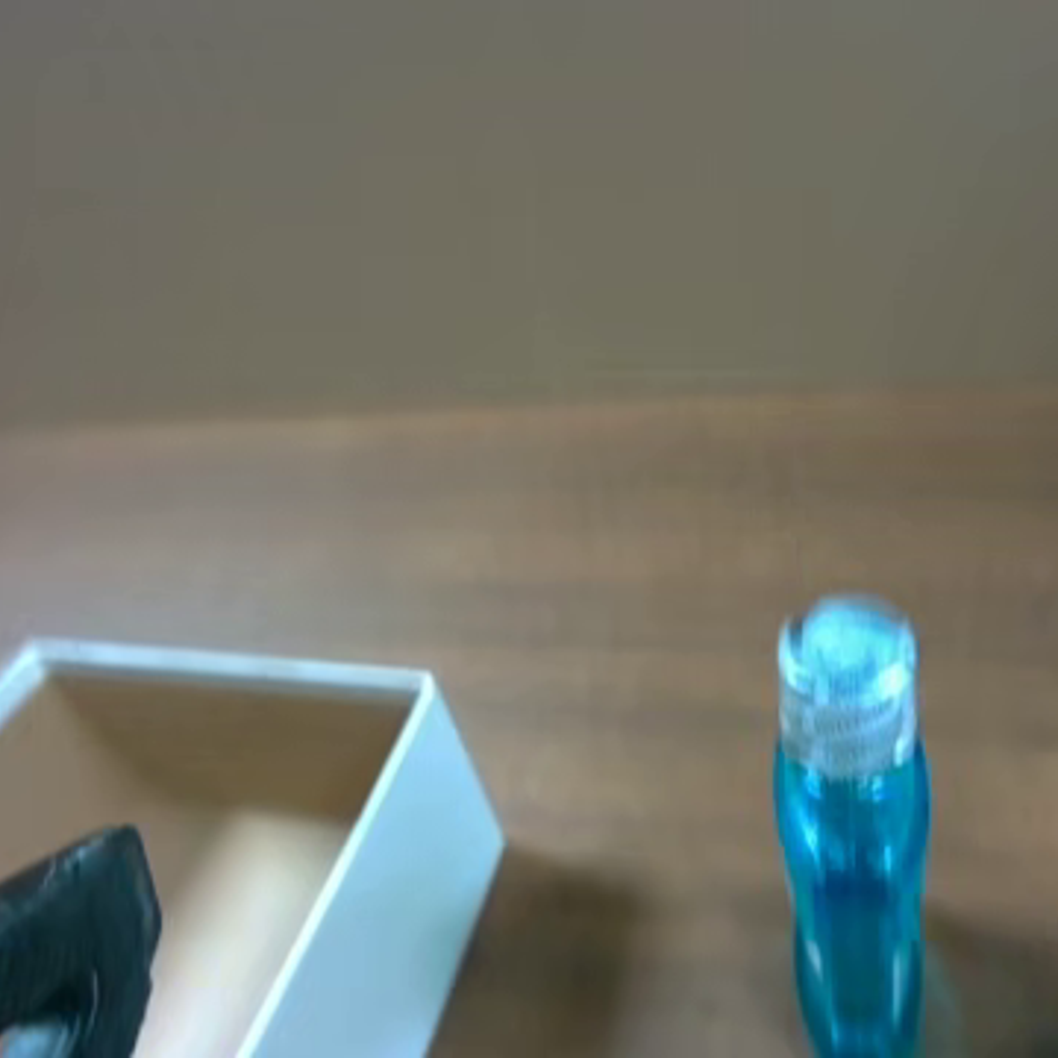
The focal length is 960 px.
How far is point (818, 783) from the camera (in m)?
0.22
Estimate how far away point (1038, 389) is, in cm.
58.4
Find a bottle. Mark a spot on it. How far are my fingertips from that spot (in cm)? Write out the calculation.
Where the fingertips would meet: pixel (633, 876), depth ≈ 9.5 cm
Bottle: pixel (850, 753), depth ≈ 21.3 cm
Ahead = object depth − fingertip depth = 21.3 − 9.5 = 11.8 cm
Right of the fingertips ≈ 4.8 cm
Down from the fingertips ≈ 1.6 cm
Total distance = √(ahead² + right² + down²) = √(11.8² + 4.8² + 1.6²) = 12.8 cm
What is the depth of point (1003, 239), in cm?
52.8
